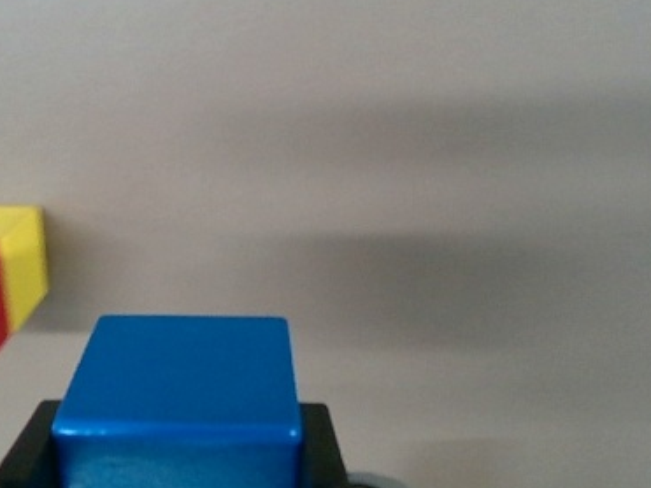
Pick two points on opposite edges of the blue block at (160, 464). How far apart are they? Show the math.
Actual size ≈ 4.9 cm
Edge pixels: (58, 464), (300, 464)
Apparent size = 300 − 58 = 242 px
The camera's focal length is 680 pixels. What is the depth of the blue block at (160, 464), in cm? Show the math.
Depth = focal length × actual size ÷ apparent size = 680 × 4.9 ÷ 242 = 13.8 cm
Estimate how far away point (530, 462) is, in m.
0.376
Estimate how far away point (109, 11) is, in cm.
32.0
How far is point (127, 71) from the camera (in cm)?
32.8
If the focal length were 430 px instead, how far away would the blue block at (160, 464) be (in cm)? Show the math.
Depth = focal length × actual size ÷ apparent size = 430 × 4.9 ÷ 242 = 8.7 cm
